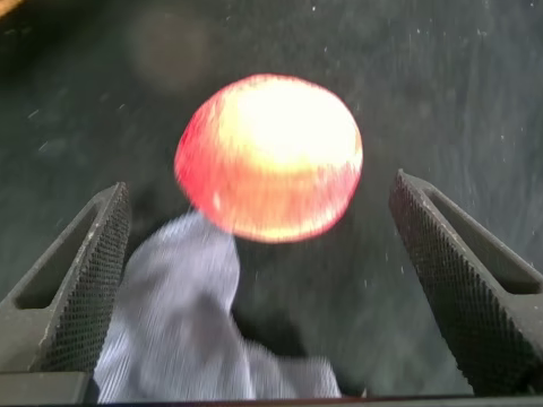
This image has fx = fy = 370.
[request] camera to the surface at column 482, row 62 longer than camera to the peach at pixel column 269, row 157?
[reply] Yes
[request] What's the distance from my viewpoint to the surface at column 376, row 314?
[reply] Approx. 23.3 centimetres
[request] How far is it from the peach at pixel column 269, row 157 over to the surface at column 69, row 184?
[reply] Approx. 8.0 centimetres
